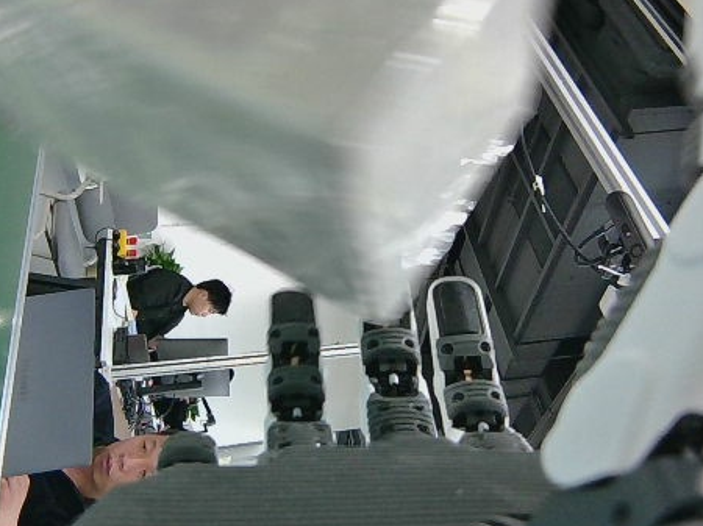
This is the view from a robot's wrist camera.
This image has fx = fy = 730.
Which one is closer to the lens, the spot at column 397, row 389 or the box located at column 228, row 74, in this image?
the box located at column 228, row 74
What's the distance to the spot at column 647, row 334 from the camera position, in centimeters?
8 cm
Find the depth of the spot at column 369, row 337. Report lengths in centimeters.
20 cm
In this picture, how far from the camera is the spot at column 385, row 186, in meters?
0.15 m
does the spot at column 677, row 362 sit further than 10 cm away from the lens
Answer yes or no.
no
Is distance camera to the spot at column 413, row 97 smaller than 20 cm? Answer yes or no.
yes
